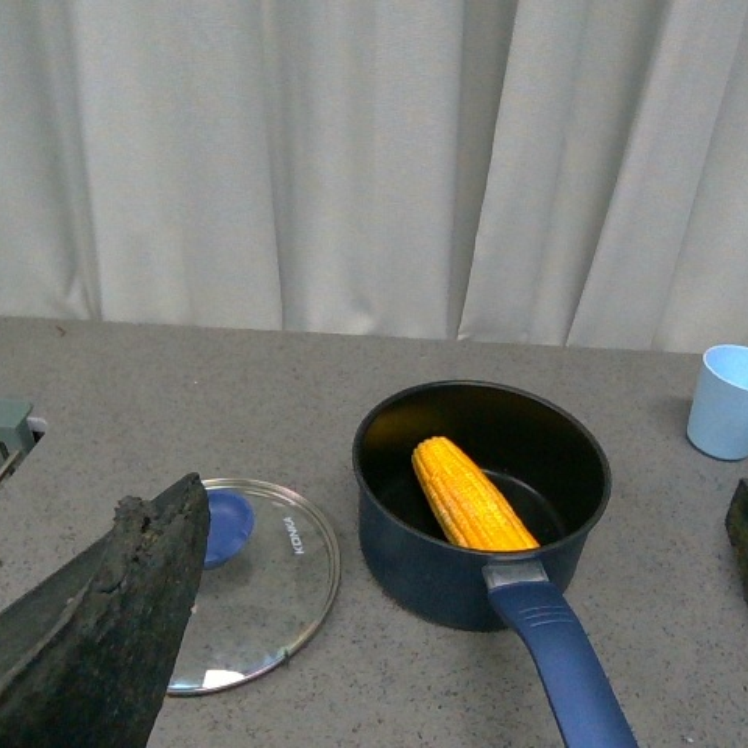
- the pot at (424, 546) separation from fingertips: 0.26 meters
